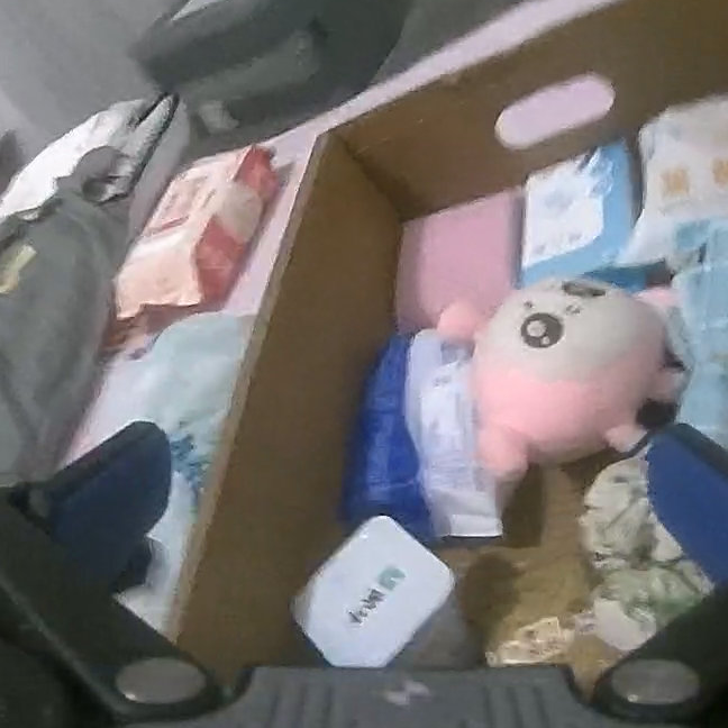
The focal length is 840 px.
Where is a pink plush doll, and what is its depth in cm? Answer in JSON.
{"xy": [565, 372], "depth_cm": 34.6}
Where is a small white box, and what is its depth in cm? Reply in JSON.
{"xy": [374, 594], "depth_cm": 32.4}
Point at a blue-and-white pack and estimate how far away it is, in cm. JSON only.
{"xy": [406, 442], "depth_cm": 40.6}
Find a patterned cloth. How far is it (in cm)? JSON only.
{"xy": [631, 544], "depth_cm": 27.3}
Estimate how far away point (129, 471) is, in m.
0.11
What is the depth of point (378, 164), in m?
0.55
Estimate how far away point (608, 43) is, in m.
0.48
